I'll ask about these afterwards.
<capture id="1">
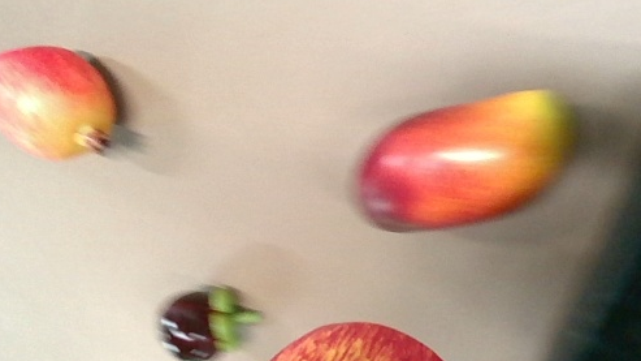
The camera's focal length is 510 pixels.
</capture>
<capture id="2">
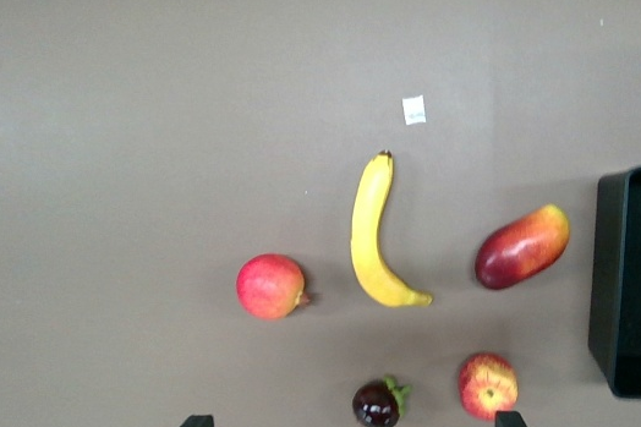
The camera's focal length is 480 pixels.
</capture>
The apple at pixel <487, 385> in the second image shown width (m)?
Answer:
Measured across, the apple at pixel <487, 385> in the second image shown comes to 0.068 metres.
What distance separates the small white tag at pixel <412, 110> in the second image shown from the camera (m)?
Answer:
Relative to the camera, the small white tag at pixel <412, 110> in the second image shown sits at a depth of 0.555 metres.
